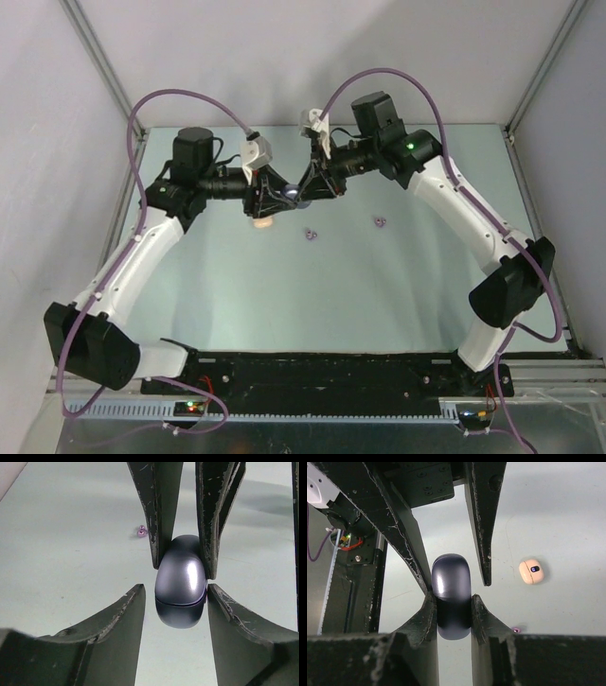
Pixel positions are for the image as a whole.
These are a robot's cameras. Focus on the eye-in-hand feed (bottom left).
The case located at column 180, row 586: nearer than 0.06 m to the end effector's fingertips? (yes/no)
yes
